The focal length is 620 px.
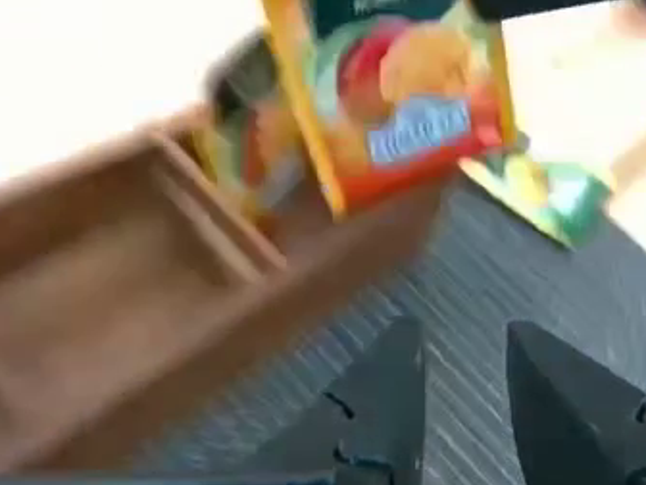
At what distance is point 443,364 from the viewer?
9.36 inches

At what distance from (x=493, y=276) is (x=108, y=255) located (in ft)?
0.504

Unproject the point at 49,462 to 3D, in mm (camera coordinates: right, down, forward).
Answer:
(-70, 57, 174)

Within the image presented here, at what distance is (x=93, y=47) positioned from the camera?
30.2cm

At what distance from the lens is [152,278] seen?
0.232m

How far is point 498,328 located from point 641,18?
1.031 ft

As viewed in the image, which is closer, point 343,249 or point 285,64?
point 285,64

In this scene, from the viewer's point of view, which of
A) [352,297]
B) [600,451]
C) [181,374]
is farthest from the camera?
[352,297]

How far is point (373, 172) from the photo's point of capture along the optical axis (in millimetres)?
179

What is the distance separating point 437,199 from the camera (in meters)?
0.230

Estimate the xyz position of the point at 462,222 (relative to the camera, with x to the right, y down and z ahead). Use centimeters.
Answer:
(6.5, -0.9, 28.1)

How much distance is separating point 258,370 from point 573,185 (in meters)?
0.185

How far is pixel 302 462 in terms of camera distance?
61 mm

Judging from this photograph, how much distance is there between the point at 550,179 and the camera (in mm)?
304

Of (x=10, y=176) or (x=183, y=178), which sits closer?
(x=183, y=178)

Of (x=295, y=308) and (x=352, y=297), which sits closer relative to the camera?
(x=295, y=308)

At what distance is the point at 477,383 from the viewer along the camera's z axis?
0.774ft

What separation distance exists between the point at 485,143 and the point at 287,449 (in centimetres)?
13.6

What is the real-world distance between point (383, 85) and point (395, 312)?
0.353 feet

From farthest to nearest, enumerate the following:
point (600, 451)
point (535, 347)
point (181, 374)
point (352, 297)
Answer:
point (352, 297)
point (181, 374)
point (535, 347)
point (600, 451)

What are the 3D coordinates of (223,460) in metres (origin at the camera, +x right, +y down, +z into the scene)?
(-0.031, 0.070, 0.206)

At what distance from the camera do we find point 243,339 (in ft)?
0.684
